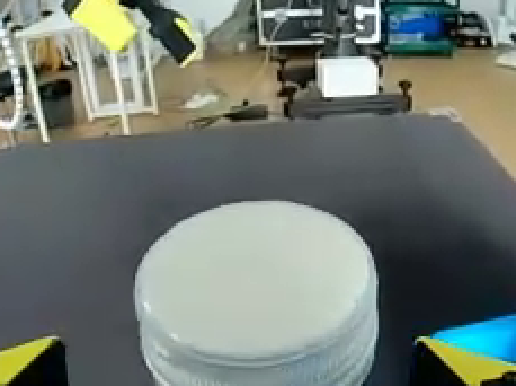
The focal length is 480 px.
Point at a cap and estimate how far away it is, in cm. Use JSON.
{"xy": [258, 290], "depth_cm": 7.2}
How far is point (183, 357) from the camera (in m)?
0.064
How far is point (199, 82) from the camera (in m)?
3.359
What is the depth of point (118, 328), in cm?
32.8
